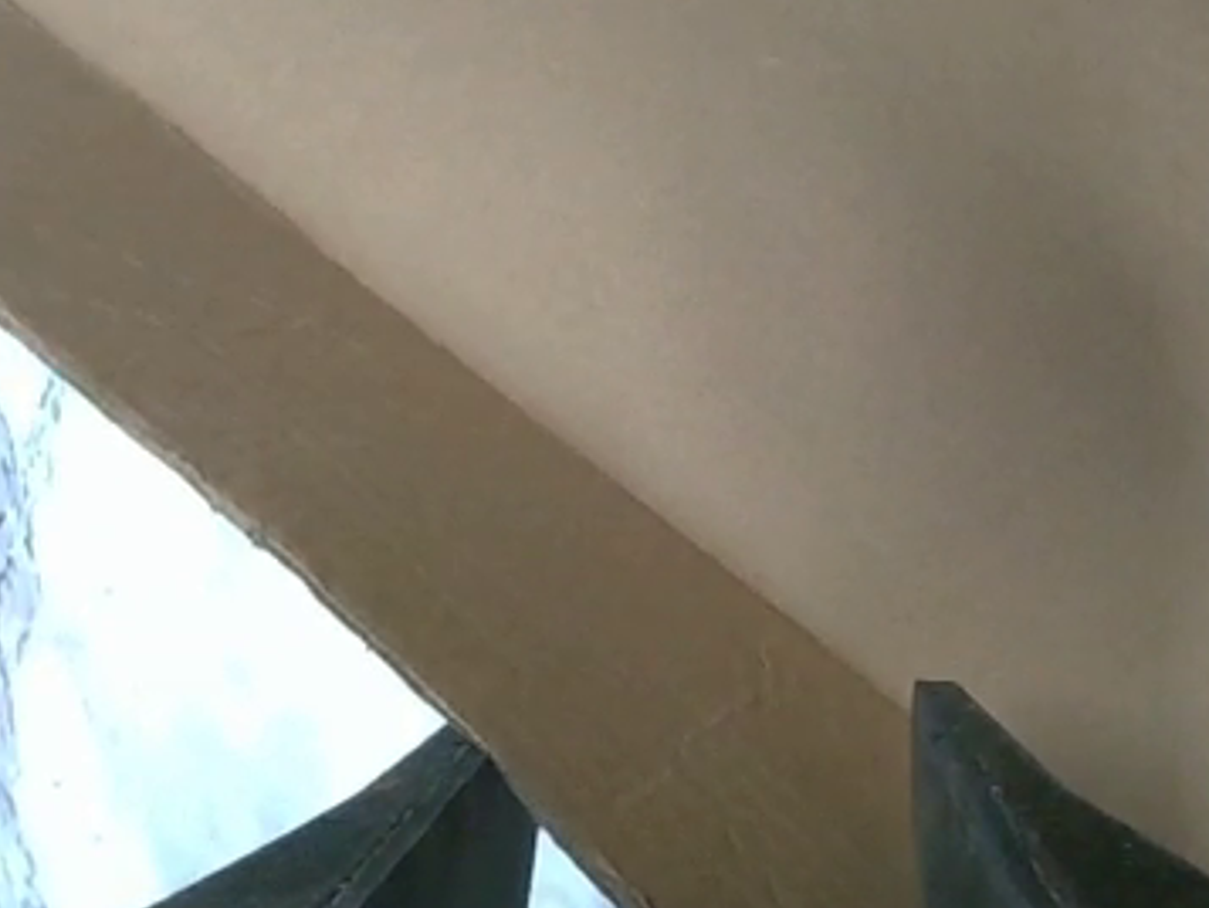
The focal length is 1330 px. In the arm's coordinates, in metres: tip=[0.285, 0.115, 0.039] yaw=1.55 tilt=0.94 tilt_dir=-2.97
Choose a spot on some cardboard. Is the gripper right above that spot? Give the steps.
Cardboard: at (777, 225)
Going straight down, the gripper lands at: (724, 715)
Error right in the image ≈ 0.001 m
Error up in the image ≈ 0.062 m
Image right, in the arm's axes = (cos(yaw), sin(yaw)) = (cos(1.55), sin(1.55)) = (0.021, 1.000)
Image up, in the arm's axes = (-sin(yaw), cos(yaw)) = (-1.000, 0.021)
Move = error right · image right + error up · image up = 0.001 · (0.021, 1.000) + 0.062 · (-1.000, 0.021) = (-0.062, 0.002) m
Goal = tip + move = (0.285, 0.115) + (-0.062, 0.002) = (0.223, 0.117) m
Length of the move = √((-0.062)² + 0.002²) = 0.062 m
Lined up (within 0.02 m)? 0.062 ≥ 0.02, so no
